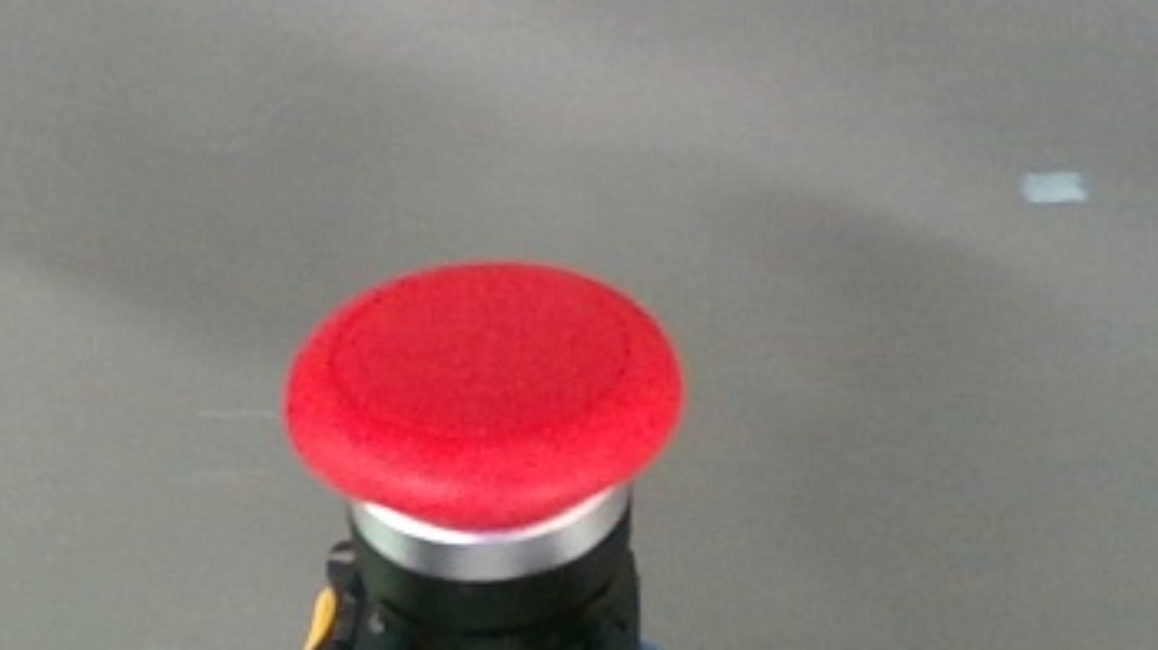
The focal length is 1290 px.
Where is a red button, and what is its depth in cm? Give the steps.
Pixel: (486, 396)
Opposite edges: (287, 396), (678, 396)
Apparent span = 678 - 287 = 391 px
Physical span ~ 4.0 cm
Distance from the camera = focal length * physical span / apparent span = 1290 * 4.0 / 391 = 13.2 cm
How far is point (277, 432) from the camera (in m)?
0.287
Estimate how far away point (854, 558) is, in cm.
28.2
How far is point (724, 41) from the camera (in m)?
0.227
